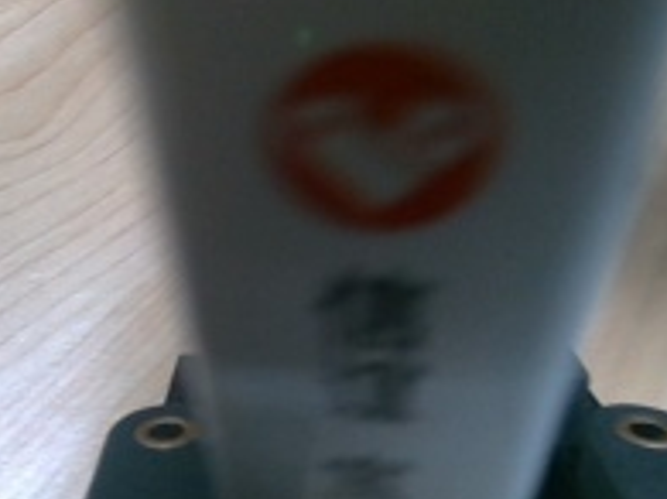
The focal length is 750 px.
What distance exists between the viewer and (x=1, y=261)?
0.15 m

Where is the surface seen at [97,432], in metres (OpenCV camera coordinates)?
(-0.045, 0.035, 0.137)

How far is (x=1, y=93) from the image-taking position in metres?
0.18

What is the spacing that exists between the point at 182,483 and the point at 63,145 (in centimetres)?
13.2

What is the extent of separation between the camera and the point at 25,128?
0.18 meters

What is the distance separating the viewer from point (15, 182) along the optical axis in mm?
165

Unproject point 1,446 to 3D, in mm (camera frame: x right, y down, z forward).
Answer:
(-60, 35, 128)

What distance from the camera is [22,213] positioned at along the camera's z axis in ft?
0.53

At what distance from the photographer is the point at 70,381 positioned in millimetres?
141

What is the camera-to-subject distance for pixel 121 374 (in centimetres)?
14.6

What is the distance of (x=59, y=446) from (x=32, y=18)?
4.97 inches

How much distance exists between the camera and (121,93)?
0.20 m

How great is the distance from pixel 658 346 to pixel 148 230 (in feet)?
0.48

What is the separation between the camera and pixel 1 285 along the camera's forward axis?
0.485 ft

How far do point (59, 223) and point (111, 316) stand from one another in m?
0.03

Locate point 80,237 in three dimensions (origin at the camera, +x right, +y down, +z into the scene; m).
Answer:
(-0.057, -0.003, 0.163)
